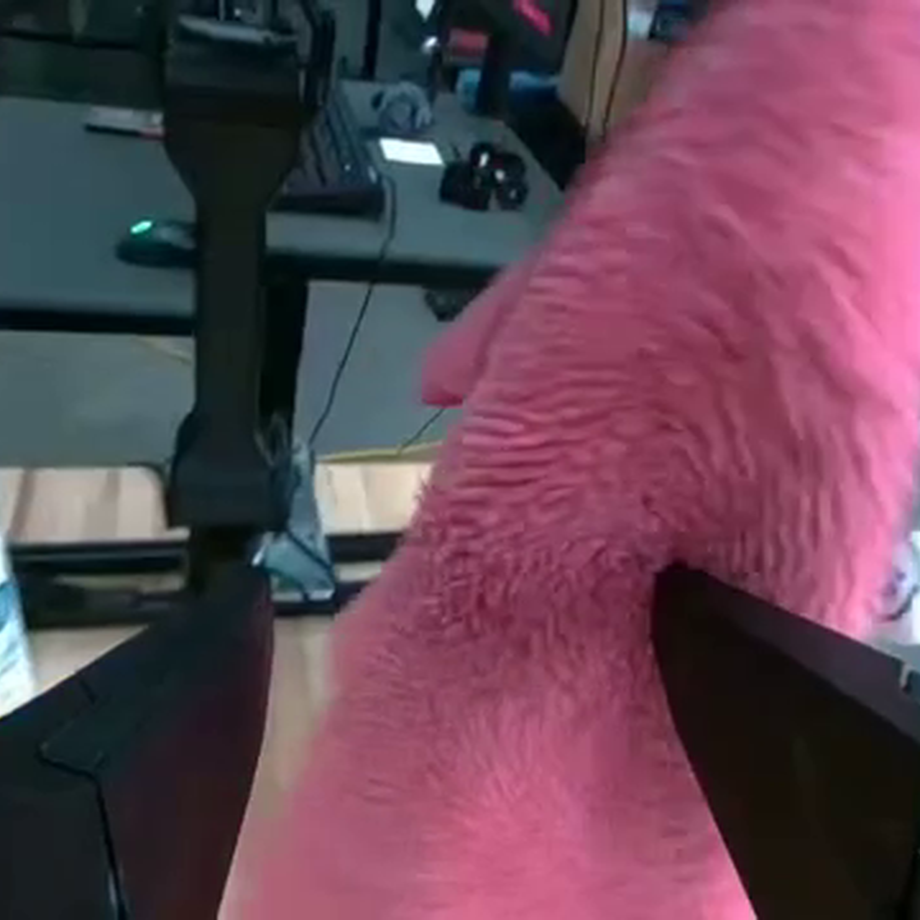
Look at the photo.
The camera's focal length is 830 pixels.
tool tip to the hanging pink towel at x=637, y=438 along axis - 0.4 inches
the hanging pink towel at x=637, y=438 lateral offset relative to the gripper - right by 0.9 inches
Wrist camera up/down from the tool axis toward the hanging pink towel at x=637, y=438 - up
